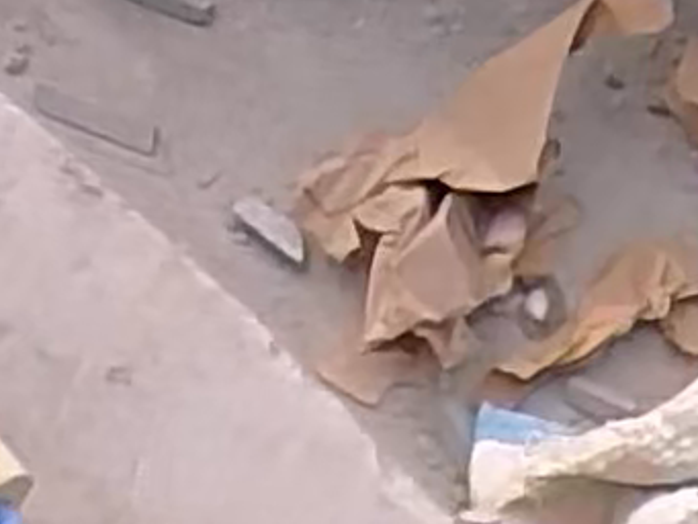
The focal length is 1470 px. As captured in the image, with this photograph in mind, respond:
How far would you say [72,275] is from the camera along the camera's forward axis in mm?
466

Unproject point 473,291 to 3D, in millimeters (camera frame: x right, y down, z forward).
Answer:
(60, 14, 697)

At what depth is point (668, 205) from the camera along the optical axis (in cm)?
72.0

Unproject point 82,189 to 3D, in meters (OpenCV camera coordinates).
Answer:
(-0.083, -0.023, 0.479)

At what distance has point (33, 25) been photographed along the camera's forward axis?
2.652 feet

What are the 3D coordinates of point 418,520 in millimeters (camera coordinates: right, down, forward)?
(21, 75, 426)

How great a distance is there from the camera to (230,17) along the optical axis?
30.61 inches

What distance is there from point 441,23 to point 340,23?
0.172ft

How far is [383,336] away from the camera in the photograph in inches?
26.29

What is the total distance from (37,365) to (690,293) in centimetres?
33.3

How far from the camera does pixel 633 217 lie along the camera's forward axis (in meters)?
0.73

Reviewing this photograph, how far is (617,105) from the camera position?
75.0 centimetres

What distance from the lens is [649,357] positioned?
0.68 m

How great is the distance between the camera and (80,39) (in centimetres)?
80.0
